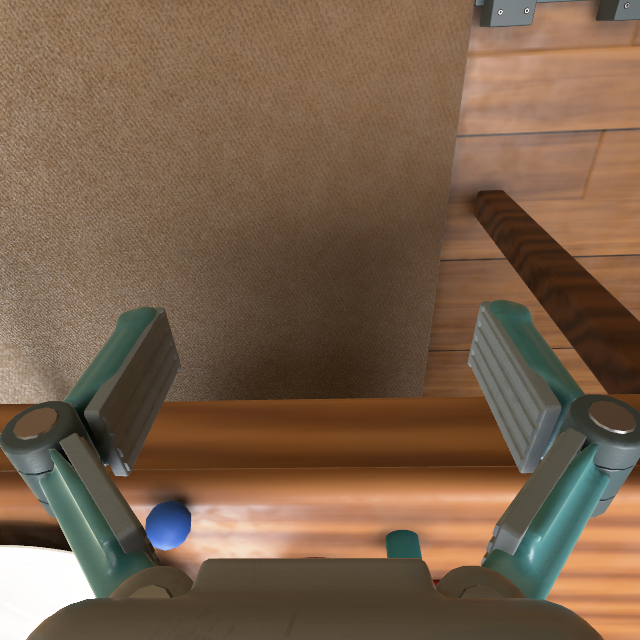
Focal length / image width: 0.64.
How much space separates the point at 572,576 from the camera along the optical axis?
14.33 inches

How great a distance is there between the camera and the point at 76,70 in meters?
0.784

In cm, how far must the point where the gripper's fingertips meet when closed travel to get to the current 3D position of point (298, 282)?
90.7

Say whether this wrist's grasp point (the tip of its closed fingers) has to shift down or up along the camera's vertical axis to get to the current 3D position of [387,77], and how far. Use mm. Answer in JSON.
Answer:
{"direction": "up", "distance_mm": 454}

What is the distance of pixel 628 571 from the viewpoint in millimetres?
357

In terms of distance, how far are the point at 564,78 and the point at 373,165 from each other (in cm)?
38.1

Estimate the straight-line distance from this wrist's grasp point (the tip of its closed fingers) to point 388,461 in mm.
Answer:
256

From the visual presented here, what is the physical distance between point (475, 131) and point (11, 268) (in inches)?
43.78

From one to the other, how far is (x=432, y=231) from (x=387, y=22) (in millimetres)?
410

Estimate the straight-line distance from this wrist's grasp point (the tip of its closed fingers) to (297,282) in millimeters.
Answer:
907

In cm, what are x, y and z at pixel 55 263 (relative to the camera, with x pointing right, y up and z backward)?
(-64.1, 13.7, -102.0)

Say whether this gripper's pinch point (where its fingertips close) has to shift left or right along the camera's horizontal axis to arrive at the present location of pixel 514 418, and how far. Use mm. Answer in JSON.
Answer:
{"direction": "right", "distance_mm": 48}

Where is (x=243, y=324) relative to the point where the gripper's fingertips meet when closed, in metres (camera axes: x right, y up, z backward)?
(-0.203, -0.007, -0.977)

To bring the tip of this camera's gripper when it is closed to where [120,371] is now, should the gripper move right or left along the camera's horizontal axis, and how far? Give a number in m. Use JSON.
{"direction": "left", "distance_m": 0.051}

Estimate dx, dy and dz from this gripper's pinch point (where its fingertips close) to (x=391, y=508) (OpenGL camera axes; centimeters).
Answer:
(5.2, -13.4, -17.3)

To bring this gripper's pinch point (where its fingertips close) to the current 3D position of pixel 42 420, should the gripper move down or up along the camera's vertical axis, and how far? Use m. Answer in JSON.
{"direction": "down", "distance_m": 0.017}

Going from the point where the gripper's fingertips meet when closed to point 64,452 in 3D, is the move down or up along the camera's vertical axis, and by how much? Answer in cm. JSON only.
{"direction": "down", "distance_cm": 2.4}

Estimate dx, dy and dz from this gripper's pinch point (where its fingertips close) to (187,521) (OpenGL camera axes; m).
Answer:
(-0.094, -0.137, -0.159)

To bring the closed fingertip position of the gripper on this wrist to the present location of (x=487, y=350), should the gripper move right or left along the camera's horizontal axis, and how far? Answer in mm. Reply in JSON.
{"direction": "right", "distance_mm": 48}

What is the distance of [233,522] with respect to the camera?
1.067 ft
